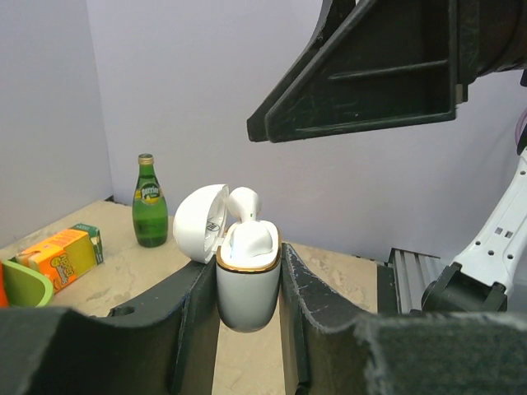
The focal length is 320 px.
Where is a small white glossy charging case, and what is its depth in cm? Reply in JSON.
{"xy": [248, 283], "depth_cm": 10.1}
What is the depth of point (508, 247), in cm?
36.6
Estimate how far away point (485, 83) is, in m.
0.535
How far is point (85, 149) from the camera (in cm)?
76.1
